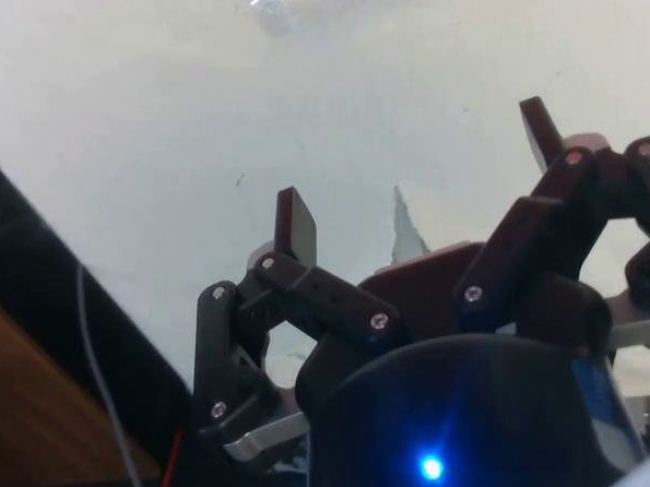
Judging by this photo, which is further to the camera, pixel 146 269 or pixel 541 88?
pixel 146 269

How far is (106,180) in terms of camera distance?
2.219ft

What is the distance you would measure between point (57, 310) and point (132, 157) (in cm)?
42.5

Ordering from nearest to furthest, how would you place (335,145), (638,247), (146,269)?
1. (335,145)
2. (638,247)
3. (146,269)

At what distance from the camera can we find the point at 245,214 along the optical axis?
69.0 cm

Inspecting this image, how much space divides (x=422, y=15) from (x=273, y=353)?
47.2cm

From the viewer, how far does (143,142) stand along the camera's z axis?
0.64 metres

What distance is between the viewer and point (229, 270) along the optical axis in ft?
2.46

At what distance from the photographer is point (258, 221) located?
2.279 ft

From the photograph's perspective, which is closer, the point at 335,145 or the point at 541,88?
the point at 541,88

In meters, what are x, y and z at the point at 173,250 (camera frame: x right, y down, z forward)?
(-0.168, 0.008, 0.738)

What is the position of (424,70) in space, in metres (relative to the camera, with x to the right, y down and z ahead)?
(0.083, -0.145, 0.559)

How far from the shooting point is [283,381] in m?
0.88

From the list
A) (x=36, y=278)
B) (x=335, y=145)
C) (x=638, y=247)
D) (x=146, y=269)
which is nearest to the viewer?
(x=335, y=145)

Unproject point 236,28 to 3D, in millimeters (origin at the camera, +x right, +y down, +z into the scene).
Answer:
(-72, -176, 549)

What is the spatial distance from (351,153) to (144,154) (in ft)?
0.66

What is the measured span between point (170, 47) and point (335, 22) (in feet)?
0.47

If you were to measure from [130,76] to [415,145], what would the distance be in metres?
0.26

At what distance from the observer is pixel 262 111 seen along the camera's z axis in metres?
0.60

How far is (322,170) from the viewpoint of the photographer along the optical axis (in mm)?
641

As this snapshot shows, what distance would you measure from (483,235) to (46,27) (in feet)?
1.46

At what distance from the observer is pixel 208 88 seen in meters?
0.59

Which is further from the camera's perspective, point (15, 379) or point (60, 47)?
point (15, 379)
